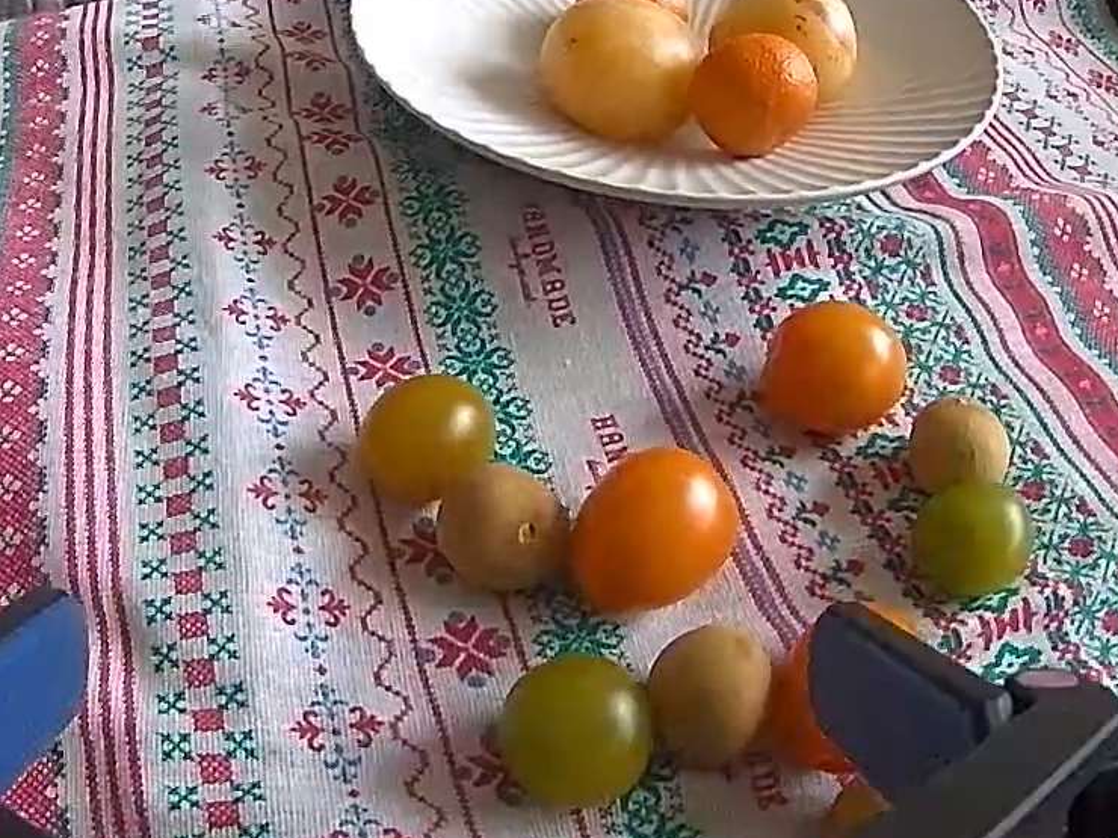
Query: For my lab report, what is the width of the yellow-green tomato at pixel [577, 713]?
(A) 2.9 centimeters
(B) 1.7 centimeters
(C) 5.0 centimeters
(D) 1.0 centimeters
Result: A
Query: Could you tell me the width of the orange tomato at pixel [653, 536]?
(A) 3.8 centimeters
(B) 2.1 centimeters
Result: A
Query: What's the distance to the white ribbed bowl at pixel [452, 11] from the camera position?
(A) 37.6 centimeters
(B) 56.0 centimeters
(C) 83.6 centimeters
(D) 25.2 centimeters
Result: A
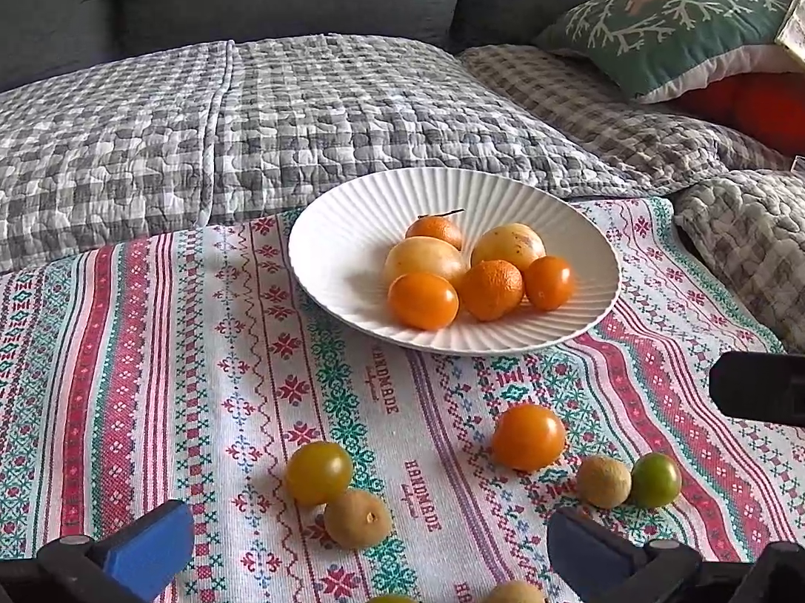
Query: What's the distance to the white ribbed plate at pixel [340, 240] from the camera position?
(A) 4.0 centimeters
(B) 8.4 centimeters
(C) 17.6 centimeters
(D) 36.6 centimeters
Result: D
